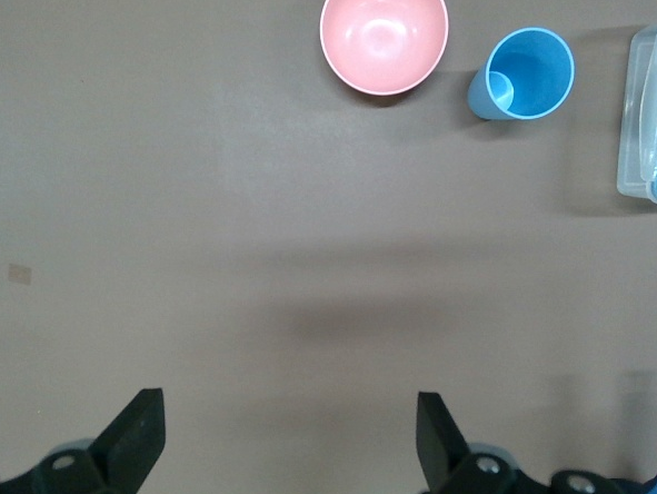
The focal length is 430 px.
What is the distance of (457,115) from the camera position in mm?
514

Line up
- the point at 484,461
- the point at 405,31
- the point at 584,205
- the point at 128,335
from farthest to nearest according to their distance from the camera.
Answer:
the point at 128,335 → the point at 584,205 → the point at 405,31 → the point at 484,461

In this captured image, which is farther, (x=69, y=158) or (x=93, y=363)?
(x=93, y=363)

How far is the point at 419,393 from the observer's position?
0.15 meters

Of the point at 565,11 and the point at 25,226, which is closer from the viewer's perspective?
the point at 565,11

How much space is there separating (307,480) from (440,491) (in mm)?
569

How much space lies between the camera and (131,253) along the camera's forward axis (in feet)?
1.79

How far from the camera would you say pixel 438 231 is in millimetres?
535

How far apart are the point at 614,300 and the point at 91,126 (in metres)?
0.69

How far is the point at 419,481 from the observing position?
589 mm

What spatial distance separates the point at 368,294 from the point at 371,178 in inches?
5.72

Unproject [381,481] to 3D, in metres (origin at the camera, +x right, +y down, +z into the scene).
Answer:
(0.073, 0.321, 0.590)

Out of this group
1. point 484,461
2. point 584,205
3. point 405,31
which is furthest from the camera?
point 584,205

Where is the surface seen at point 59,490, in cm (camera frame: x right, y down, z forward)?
(-6.0, 5.4, 9.4)

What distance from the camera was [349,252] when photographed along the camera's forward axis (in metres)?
0.54

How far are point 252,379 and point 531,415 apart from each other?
0.37 m

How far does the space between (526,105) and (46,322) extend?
651mm

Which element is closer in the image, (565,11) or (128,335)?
(565,11)

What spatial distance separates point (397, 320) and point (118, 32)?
1.610 feet

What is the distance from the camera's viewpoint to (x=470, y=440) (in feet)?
1.90

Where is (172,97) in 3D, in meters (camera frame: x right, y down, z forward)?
(-0.189, -0.181, 0.516)

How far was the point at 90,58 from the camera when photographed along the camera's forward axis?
20.08 inches

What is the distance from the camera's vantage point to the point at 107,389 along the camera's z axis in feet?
1.89
